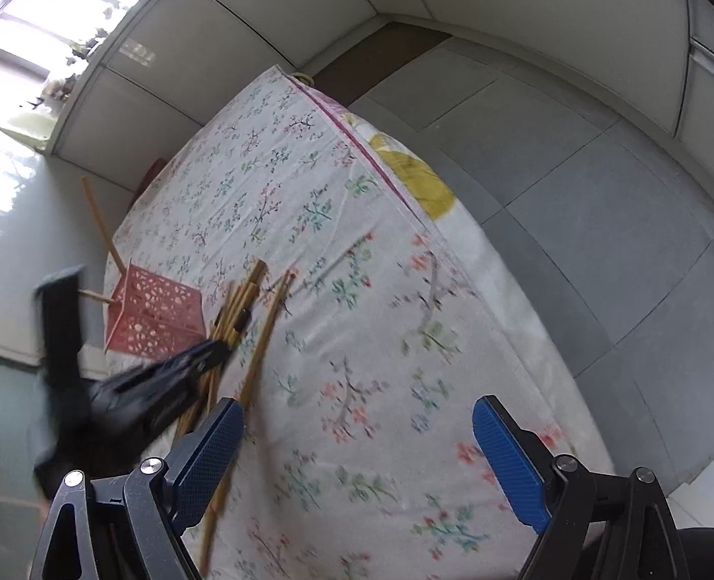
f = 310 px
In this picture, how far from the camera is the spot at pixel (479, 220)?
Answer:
~51.2 cm
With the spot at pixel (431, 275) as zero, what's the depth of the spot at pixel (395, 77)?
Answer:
~59.4 cm
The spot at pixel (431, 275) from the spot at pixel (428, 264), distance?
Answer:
~0.8 cm
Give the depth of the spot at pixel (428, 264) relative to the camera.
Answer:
~18.3 cm
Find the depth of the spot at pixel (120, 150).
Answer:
~85.0 cm
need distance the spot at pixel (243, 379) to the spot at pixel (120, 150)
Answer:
~118.0 cm
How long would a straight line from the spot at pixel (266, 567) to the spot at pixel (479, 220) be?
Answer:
~56.7 cm
